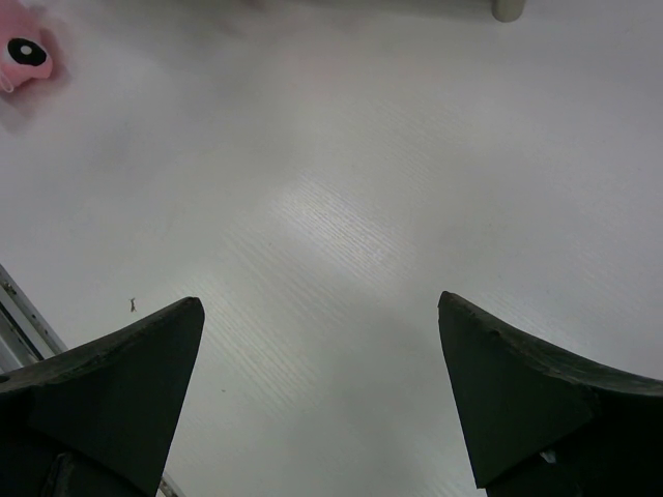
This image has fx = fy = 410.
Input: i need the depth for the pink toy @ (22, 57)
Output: 0.403m.
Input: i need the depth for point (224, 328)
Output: 0.332m.
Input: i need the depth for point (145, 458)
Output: 0.103m.
